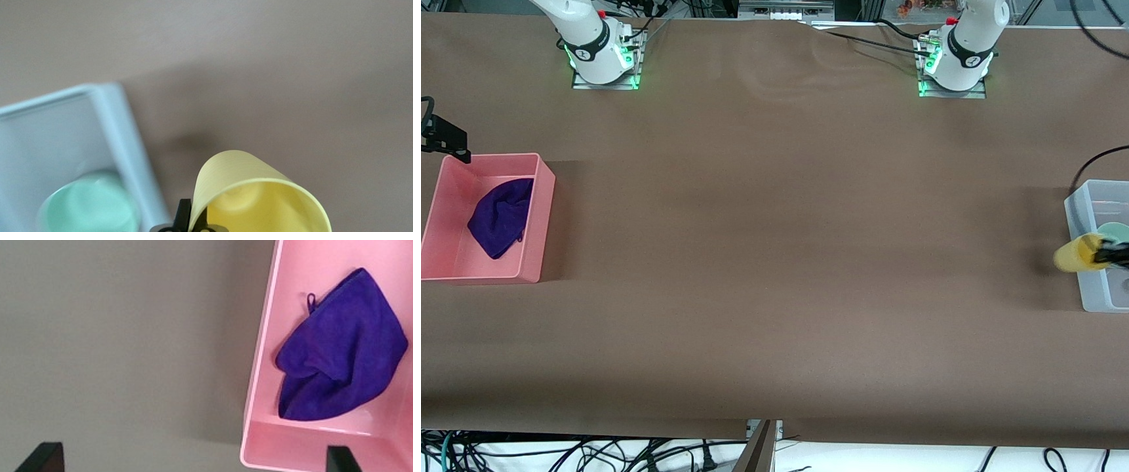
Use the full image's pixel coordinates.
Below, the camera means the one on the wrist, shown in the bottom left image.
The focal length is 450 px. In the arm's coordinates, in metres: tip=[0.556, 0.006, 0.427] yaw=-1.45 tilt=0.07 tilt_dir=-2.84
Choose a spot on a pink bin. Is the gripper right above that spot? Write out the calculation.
Pink bin: pixel (263, 326)
Going straight down, the gripper lands at: (214, 280)
Offset right in the image ≈ 0.057 m
Offset up in the image ≈ -0.042 m
Image right, in the arm's axes = (cos(yaw), sin(yaw)) = (cos(-1.45), sin(-1.45)) = (0.121, -0.993)
Image up, in the arm's axes = (-sin(yaw), cos(yaw)) = (0.993, 0.121)
Move = offset right × image right + offset up × image up = 0.057 × (0.121, -0.993) + (-0.042) × (0.993, 0.121) = (-0.035, -0.062) m
Target = tip + move = (0.556, 0.006) + (-0.035, -0.062) = (0.521, -0.056) m
Length of the move = √((-0.035)² + (-0.062)²) = 0.071 m
Lined up (within 0.02 m)? 0.071 ≥ 0.02, so no
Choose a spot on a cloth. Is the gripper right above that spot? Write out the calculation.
Cloth: pixel (342, 349)
Going straight down, the gripper lands at: (214, 280)
Offset right in the image ≈ 0.166 m
Offset up in the image ≈ -0.091 m
Image right, in the arm's axes = (cos(yaw), sin(yaw)) = (cos(-1.45), sin(-1.45)) = (0.121, -0.993)
Image up, in the arm's axes = (-sin(yaw), cos(yaw)) = (0.993, 0.121)
Move = offset right × image right + offset up × image up = 0.166 × (0.121, -0.993) + (-0.091) × (0.993, 0.121) = (-0.070, -0.176) m
Target = tip + move = (0.556, 0.006) + (-0.070, -0.176) = (0.486, -0.170) m
Length of the move = √((-0.070)² + (-0.176)²) = 0.189 m
Lined up (within 0.02 m)? 0.189 ≥ 0.02, so no
